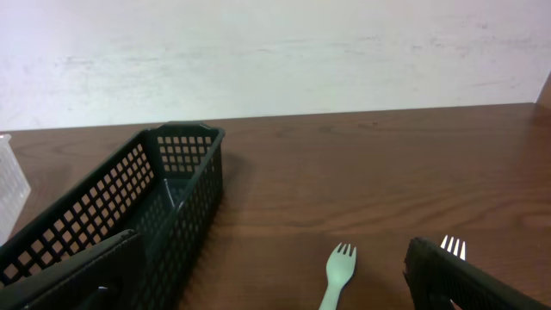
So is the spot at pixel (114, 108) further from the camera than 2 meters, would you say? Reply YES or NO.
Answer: NO.
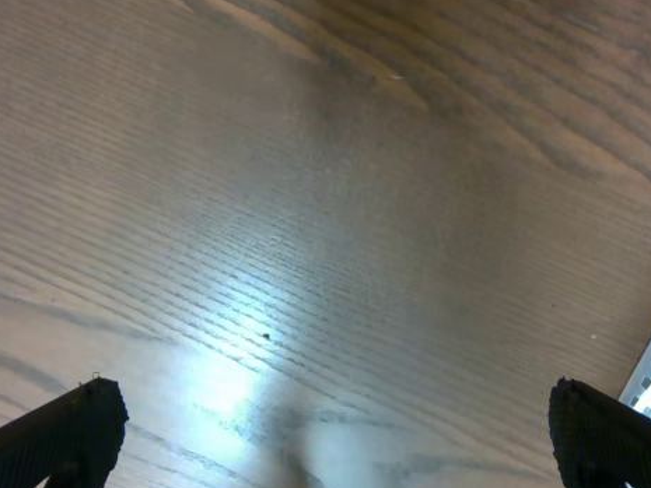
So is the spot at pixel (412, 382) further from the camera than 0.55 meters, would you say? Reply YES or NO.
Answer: NO.
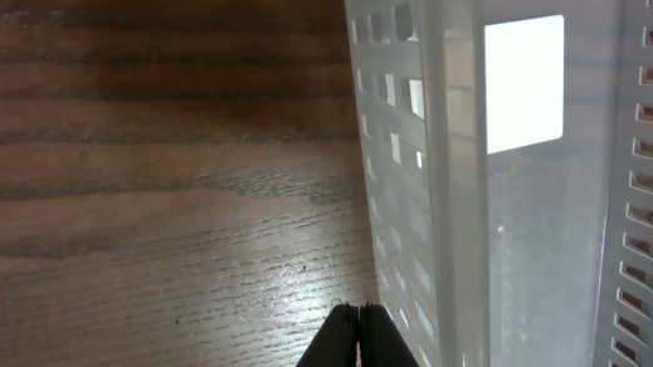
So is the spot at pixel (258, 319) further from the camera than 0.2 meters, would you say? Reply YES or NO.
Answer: NO.
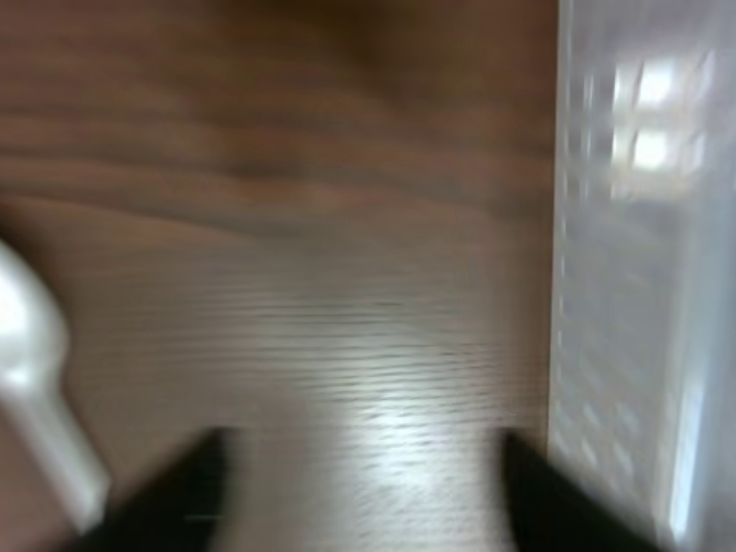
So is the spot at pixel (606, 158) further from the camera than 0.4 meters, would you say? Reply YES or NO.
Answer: NO.
